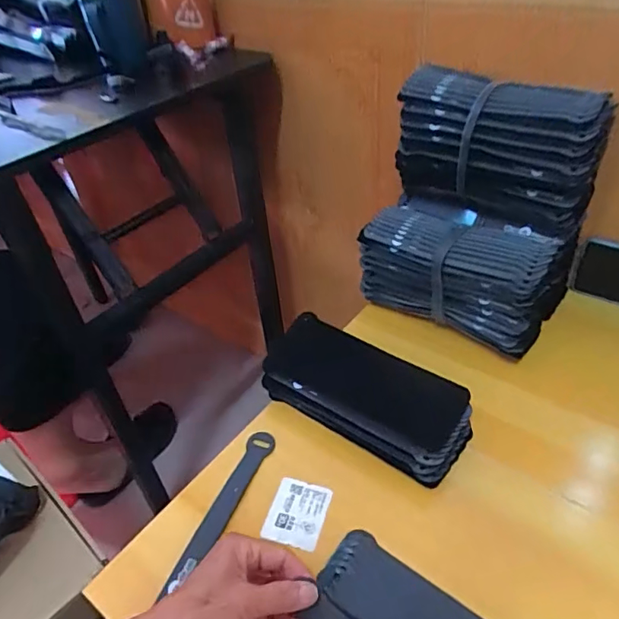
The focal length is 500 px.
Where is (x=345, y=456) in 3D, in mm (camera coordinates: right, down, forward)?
(35, 144, 494)

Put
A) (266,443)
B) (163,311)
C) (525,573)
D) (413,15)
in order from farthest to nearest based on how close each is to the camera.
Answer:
(163,311) > (413,15) > (266,443) > (525,573)

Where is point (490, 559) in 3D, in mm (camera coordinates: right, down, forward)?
(149, 205, 414)

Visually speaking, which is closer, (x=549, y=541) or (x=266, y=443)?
(x=549, y=541)

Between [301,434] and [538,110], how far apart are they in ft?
1.295

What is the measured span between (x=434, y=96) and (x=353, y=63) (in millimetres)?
201

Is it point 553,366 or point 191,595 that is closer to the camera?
point 191,595

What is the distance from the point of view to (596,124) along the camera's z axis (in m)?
0.471

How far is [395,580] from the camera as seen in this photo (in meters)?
0.393

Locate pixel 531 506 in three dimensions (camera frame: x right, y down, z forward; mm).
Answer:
(193, 171, 437)

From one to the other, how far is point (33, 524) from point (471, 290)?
57.6 centimetres

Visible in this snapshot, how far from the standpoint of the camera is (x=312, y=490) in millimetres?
458

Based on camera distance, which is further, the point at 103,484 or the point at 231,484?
the point at 103,484

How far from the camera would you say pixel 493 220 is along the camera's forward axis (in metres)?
0.580

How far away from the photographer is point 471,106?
521mm

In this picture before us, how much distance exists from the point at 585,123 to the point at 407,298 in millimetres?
252

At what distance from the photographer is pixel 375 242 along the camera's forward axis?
0.578 m

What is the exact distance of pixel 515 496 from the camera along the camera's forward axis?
1.460ft

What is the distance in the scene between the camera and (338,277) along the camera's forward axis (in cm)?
115.7

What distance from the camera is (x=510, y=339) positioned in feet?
1.759

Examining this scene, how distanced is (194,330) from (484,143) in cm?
98.3

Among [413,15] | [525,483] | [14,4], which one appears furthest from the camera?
[14,4]

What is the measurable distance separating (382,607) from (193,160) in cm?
74.7
